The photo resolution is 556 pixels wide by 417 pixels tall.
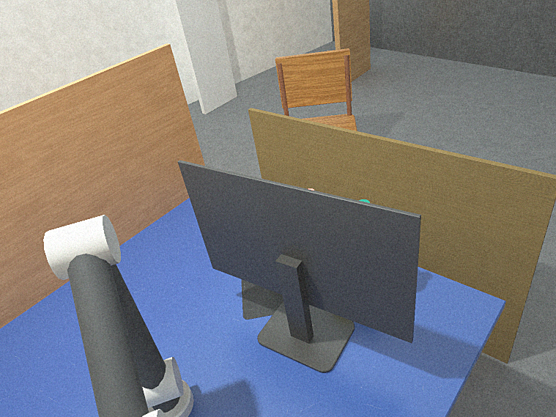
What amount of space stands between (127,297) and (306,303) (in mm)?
414

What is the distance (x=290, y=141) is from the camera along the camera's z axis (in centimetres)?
181.6

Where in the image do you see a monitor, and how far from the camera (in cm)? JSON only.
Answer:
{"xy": [311, 259], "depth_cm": 93.7}

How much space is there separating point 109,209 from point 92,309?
878mm

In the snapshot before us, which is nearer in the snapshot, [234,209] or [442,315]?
[234,209]

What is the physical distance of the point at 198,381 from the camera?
1.073 m

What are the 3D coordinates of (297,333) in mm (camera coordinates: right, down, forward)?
(50, 316, 1100)

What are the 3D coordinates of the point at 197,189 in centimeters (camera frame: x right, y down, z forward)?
(-18.8, -4.5, 101.7)

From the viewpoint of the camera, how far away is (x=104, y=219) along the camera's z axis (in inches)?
29.29

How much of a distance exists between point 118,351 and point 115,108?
3.142 feet

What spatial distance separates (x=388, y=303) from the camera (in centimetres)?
88.4

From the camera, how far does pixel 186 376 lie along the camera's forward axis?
3.576ft

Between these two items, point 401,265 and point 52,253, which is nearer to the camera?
point 52,253

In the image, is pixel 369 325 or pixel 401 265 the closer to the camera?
pixel 401 265

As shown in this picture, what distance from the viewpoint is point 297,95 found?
2582mm

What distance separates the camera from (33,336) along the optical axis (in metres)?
1.275

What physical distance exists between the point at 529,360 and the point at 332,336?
3.518ft

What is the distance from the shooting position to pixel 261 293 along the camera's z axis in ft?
4.183
